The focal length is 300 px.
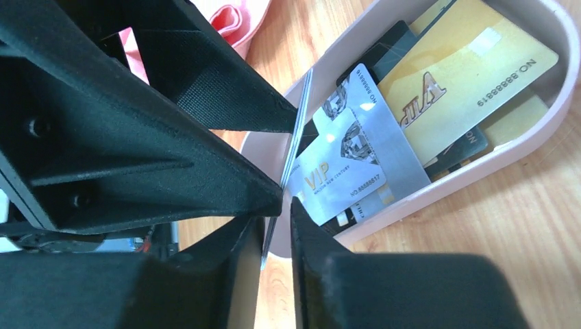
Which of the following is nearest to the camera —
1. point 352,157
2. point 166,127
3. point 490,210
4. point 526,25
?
point 166,127

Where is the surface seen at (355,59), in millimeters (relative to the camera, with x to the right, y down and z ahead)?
(42, -65, 185)

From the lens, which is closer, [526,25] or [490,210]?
[526,25]

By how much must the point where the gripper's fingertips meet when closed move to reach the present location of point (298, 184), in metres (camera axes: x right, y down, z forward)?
(0.014, -0.003, 0.077)

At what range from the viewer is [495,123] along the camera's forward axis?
130 millimetres

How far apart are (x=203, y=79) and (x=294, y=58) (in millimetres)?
134

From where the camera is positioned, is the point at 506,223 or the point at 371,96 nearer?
the point at 506,223

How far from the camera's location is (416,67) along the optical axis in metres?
0.154

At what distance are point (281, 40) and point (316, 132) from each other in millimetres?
113

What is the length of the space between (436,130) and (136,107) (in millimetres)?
132

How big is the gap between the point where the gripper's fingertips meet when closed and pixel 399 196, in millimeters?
65

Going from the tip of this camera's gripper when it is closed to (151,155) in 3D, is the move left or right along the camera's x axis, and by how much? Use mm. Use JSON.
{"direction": "left", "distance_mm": 39}

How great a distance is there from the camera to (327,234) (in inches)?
3.70

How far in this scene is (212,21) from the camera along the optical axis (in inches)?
10.39

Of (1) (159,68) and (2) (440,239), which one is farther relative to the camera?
(2) (440,239)

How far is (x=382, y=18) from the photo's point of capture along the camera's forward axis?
163 millimetres

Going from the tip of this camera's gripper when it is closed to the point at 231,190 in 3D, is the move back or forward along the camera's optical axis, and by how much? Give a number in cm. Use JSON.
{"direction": "back", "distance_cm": 4.5}

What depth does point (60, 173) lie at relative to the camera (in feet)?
0.305

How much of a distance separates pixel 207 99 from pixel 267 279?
0.169 meters

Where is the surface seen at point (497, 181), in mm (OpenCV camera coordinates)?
(105, 10, 146)

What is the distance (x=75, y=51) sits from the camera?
0.076 meters

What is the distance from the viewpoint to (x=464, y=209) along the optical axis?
15.5 cm

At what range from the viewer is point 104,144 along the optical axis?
9.7cm

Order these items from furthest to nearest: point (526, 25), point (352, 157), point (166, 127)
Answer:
1. point (352, 157)
2. point (526, 25)
3. point (166, 127)

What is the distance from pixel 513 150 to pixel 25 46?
0.155m

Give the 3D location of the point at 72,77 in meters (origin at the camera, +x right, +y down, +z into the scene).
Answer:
(-0.055, -0.022, 0.074)

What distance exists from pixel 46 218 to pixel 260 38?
0.247 meters
